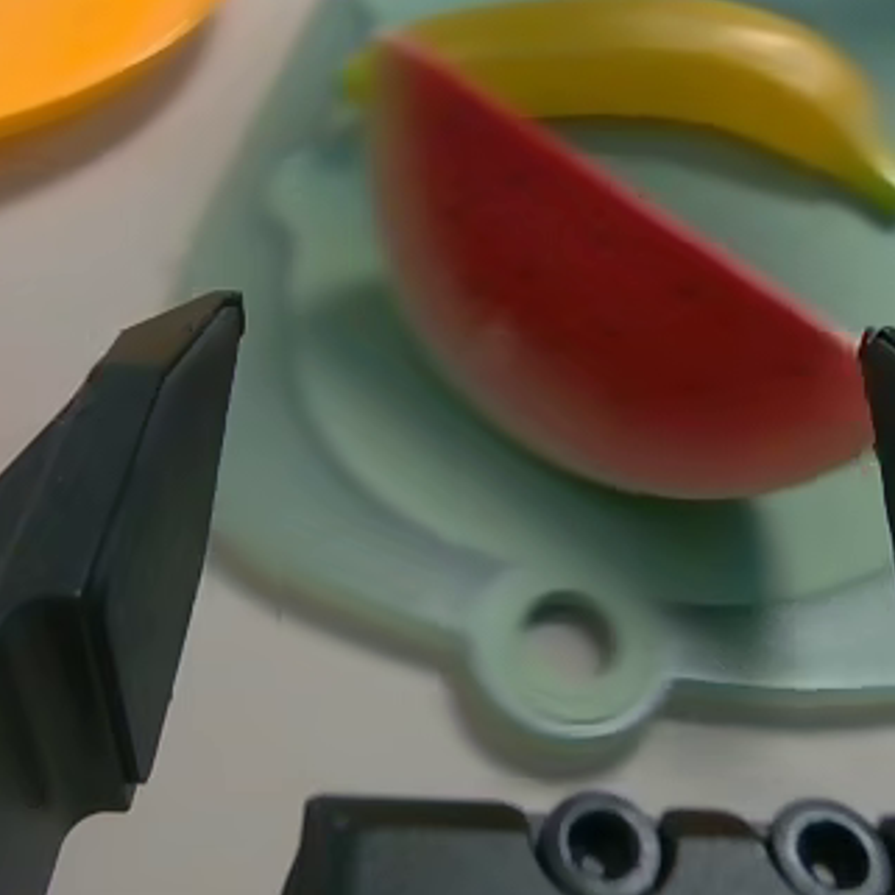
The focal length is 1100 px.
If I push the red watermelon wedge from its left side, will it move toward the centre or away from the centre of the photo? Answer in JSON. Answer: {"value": "away from the centre"}
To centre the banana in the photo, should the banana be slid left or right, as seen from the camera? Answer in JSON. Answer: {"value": "left"}
